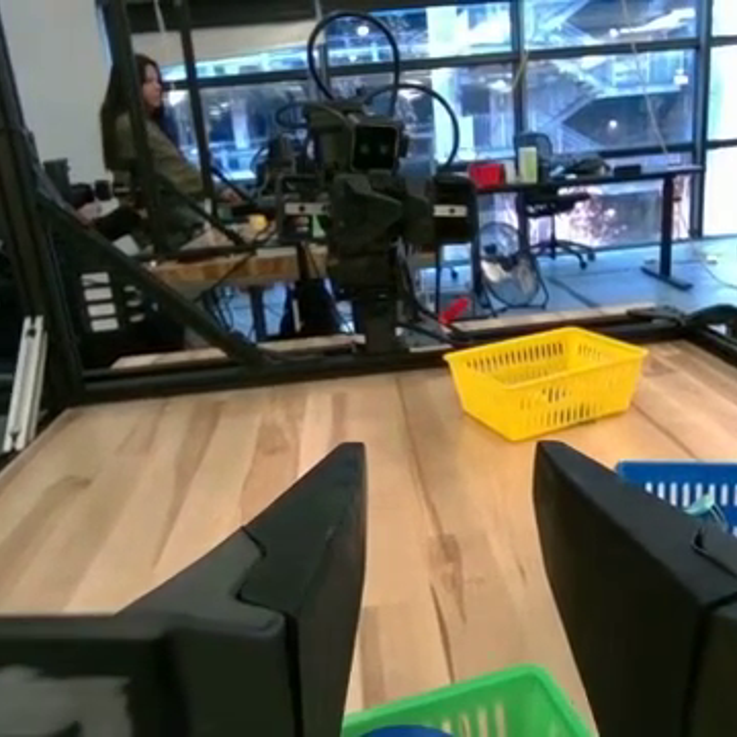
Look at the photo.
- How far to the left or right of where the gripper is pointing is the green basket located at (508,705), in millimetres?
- Right 29 mm.
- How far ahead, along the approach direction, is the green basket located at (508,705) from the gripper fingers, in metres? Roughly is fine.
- ~0.09 m.
